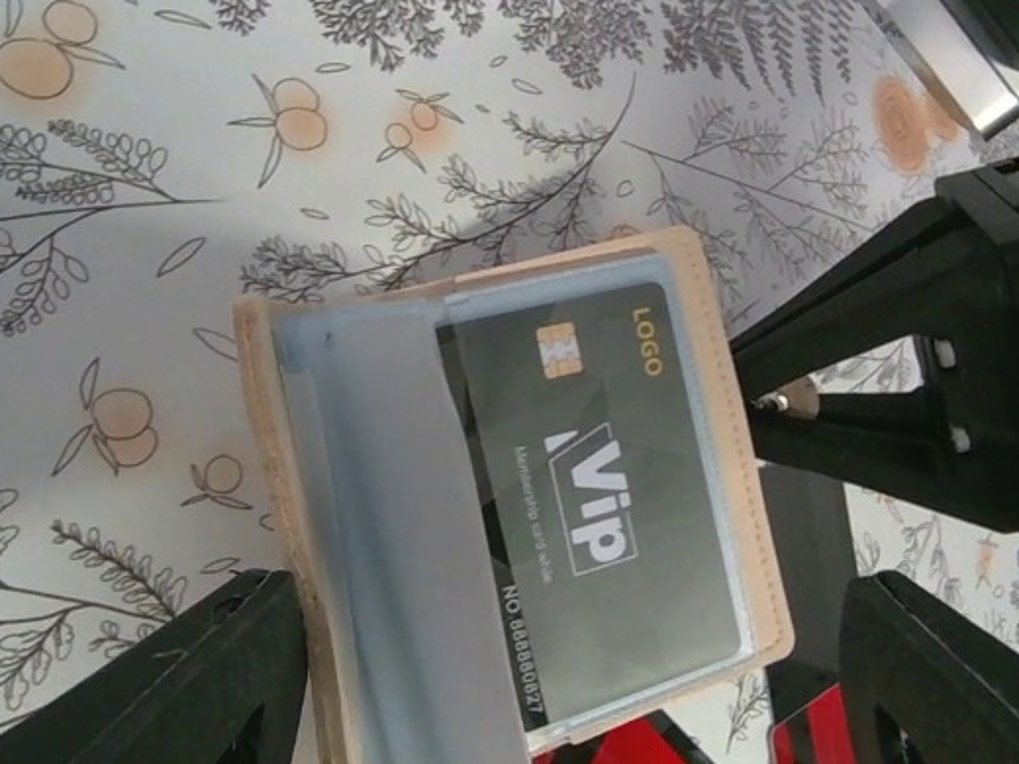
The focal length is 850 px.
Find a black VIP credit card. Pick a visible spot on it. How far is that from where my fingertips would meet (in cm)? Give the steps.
Where the fingertips would meet: pixel (576, 617), depth ≈ 9.5 cm
Black VIP credit card: pixel (565, 371), depth ≈ 18.1 cm
Forward = object depth - fingertip depth = 18.1 - 9.5 = 8.6 cm
Right of the fingertips ≈ -0.1 cm
Down from the fingertips ≈ -2.2 cm
Total distance = √(forward² + right² + down²) = √(8.6² + (-0.1)² + (-2.2)²) = 8.9 cm
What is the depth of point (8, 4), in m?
0.142
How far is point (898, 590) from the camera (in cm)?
8.2
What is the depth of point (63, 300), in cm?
14.1
